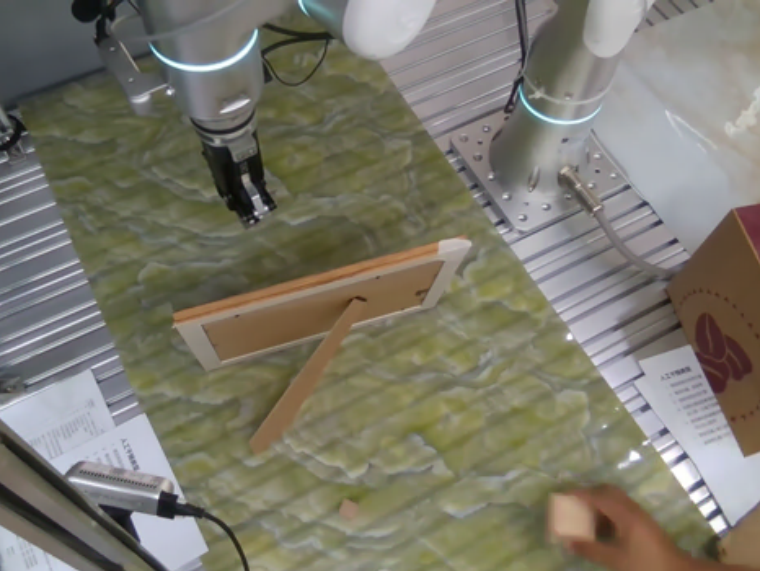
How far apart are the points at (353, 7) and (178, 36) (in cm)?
15.5
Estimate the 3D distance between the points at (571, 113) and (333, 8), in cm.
54.4
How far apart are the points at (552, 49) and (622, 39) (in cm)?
8.9
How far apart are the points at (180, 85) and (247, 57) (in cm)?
6.8
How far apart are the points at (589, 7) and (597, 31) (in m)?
0.040
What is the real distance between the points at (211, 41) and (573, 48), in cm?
51.8
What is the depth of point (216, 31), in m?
0.647
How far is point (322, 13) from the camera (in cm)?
64.1
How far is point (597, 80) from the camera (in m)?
1.022
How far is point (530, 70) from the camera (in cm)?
105.4
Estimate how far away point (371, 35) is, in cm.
62.5
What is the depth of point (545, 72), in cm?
102.7
